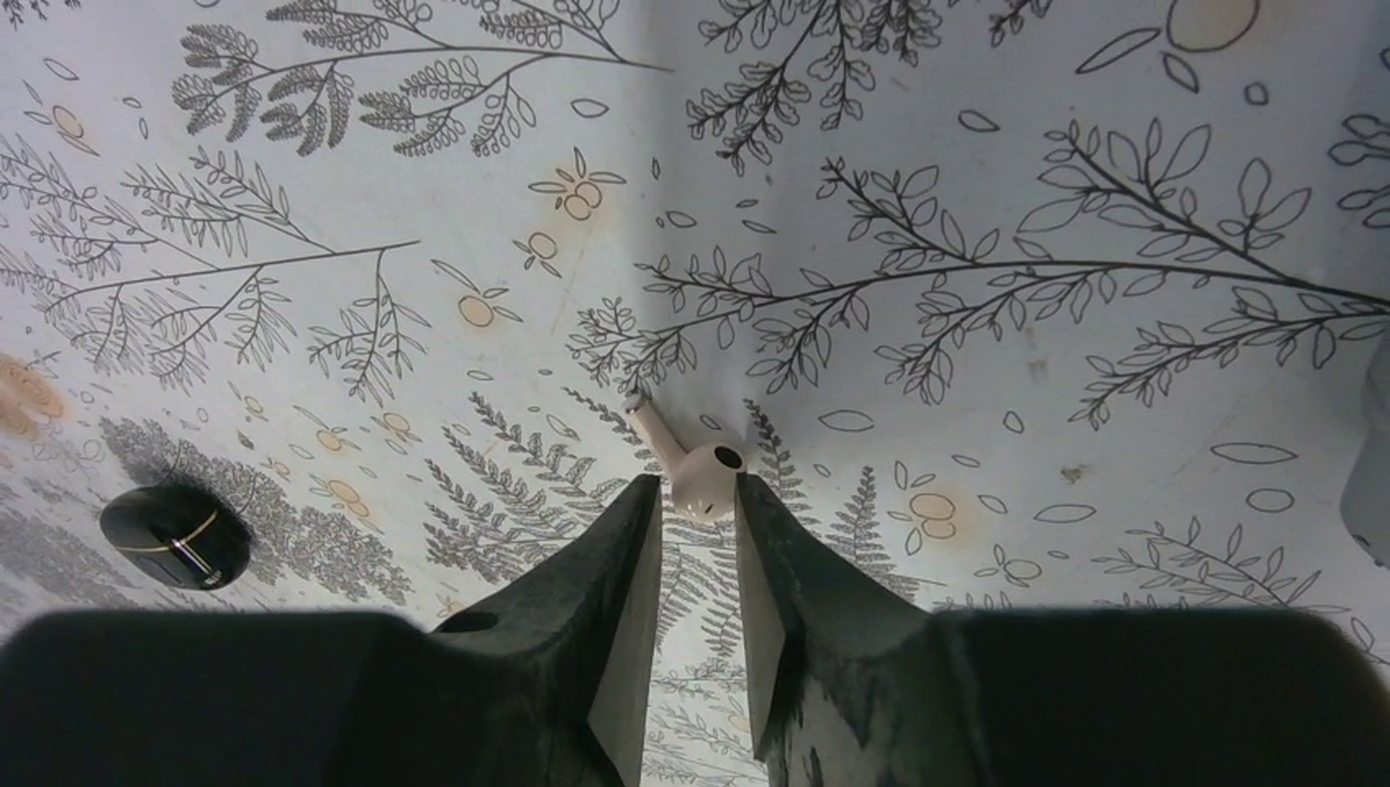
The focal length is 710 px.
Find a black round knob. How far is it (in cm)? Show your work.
Position in the image: (171, 535)
Edge pixels: (129, 491), (233, 579)
Apparent span = sqrt((233 - 129)^2 + (579 - 491)^2) = 136 px
Real span: about 4.8 cm
Depth = focal length * real span / apparent span = 710 * 4.8 / 136 = 25.1 cm
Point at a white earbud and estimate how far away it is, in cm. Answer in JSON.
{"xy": [695, 461], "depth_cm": 15.2}
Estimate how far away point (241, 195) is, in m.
0.158
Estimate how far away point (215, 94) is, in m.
0.143
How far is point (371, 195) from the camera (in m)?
0.146
